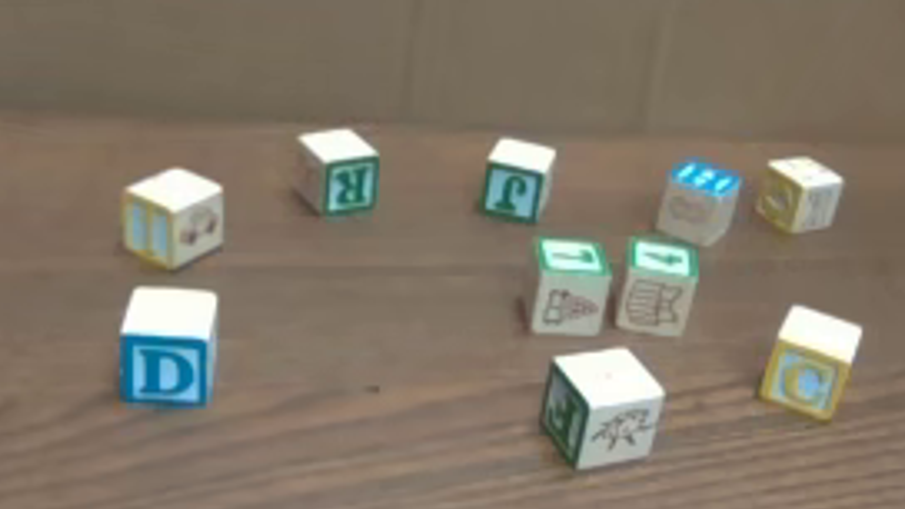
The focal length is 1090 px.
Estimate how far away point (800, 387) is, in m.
0.43
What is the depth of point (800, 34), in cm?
67.0
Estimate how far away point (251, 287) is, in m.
0.46
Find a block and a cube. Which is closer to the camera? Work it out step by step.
Block: pixel (600, 420), depth ≈ 37.4 cm
Cube: pixel (171, 204), depth ≈ 44.7 cm
Compare the depths: 37.4 < 44.7
Answer: block
